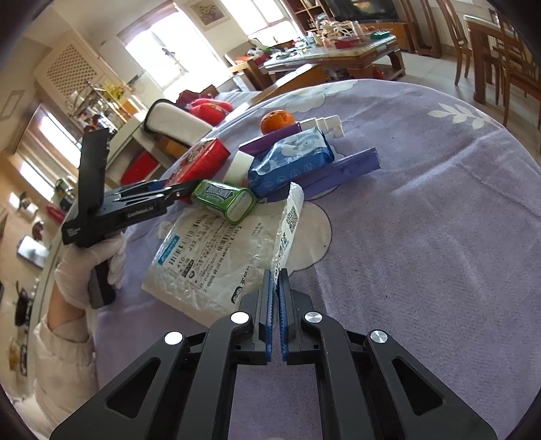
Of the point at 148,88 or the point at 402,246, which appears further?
the point at 148,88

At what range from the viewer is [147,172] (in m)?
0.951

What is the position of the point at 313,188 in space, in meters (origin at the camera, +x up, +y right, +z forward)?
(0.031, 0.032, 0.158)

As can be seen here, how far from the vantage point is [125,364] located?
159mm

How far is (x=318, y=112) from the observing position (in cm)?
22.7

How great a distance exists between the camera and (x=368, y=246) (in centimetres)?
11.9

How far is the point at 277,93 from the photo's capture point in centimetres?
82.7

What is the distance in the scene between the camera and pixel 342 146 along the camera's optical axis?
0.580 ft

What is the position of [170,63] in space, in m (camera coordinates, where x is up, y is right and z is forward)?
(2.559, -1.578, 2.217)

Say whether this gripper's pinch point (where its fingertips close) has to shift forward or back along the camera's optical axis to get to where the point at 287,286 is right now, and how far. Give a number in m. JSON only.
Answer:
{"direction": "back", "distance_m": 0.026}

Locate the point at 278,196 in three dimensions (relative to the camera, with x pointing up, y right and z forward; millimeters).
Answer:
(26, 5, 176)

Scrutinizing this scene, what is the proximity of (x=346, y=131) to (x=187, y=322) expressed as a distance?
0.759 feet

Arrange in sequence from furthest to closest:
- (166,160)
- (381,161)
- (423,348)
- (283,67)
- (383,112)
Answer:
1. (283,67)
2. (166,160)
3. (383,112)
4. (381,161)
5. (423,348)

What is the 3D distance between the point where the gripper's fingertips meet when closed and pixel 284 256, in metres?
0.020

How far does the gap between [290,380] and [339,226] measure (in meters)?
0.102

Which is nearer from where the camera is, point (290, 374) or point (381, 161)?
point (290, 374)

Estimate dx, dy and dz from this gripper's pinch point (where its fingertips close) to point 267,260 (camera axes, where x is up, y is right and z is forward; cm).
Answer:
(1.4, -0.4, 1.9)

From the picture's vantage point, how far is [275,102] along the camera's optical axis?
0.973 ft

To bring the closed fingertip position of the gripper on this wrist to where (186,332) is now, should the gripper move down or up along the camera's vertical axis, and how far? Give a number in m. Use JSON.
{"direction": "down", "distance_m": 0.051}

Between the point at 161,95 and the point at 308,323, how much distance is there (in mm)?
3605

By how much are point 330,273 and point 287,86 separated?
3.267 ft

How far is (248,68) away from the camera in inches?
89.98

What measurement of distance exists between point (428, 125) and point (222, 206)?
0.669 feet

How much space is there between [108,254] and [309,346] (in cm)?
22.5

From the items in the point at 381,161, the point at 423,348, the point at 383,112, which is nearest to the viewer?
the point at 423,348

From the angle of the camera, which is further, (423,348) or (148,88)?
(148,88)

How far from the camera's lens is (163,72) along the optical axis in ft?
7.391
